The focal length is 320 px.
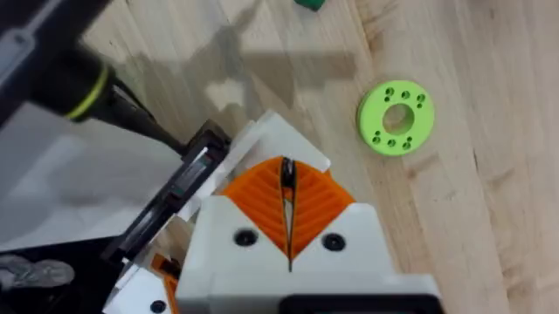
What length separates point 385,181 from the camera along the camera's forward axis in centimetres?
41.1

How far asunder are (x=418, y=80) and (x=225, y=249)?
13.16 inches

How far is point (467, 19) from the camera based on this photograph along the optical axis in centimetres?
36.6

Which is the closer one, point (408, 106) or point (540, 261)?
point (408, 106)

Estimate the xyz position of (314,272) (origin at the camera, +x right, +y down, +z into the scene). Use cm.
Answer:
(1.2, 4.5, 12.0)

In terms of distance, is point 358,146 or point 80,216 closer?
point 80,216

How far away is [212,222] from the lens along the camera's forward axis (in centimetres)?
14.4

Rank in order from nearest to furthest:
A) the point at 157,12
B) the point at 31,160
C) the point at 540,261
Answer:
the point at 31,160 < the point at 157,12 < the point at 540,261

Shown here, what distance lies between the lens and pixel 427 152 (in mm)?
404

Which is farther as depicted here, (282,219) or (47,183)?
(282,219)

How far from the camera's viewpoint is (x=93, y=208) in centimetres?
14.6

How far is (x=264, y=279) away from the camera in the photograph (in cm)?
11.6

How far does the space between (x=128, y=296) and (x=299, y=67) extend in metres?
0.274

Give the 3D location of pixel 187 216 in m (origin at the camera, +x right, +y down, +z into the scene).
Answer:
(-0.056, 0.038, 0.188)

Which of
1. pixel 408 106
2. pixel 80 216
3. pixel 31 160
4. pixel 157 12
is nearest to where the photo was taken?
pixel 31 160

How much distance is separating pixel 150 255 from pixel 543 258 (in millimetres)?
536

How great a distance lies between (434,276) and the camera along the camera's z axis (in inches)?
18.04

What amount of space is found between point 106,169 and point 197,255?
55 millimetres

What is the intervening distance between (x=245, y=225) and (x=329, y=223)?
0.039 metres

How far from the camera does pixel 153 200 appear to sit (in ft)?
0.596

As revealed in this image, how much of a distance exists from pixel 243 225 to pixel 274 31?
268 mm

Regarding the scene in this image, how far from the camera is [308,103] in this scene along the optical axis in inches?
14.83

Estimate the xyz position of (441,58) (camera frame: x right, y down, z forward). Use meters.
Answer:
(0.186, -0.111, 0.375)
